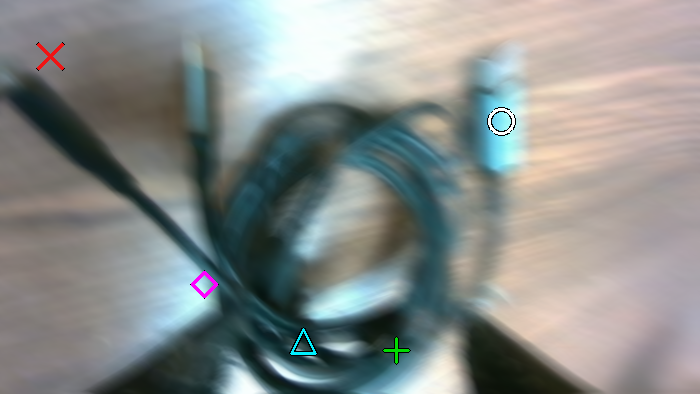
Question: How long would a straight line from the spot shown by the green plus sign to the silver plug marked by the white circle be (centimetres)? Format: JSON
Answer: {"value_cm": 12.2}

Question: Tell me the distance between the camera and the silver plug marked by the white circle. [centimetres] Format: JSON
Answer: {"value_cm": 18.0}

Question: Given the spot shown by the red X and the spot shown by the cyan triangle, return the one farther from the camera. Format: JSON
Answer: {"value": "spot shown by the cyan triangle"}

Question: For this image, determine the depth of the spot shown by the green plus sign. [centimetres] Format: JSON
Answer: {"value_cm": 16.5}

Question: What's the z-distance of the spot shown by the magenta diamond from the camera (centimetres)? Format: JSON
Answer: {"value_cm": 15.4}

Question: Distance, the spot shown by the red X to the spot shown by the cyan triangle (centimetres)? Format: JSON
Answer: {"value_cm": 13.4}

